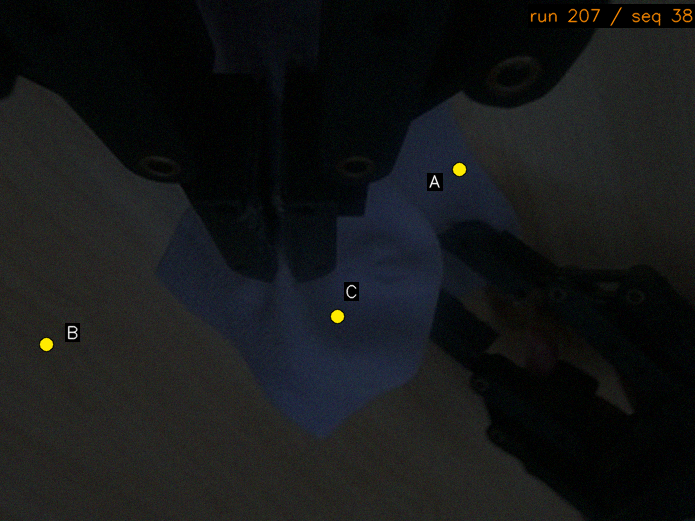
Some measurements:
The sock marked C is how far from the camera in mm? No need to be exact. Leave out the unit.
99

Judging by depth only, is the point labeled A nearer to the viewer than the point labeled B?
yes

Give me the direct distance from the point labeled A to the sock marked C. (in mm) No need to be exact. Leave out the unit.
107

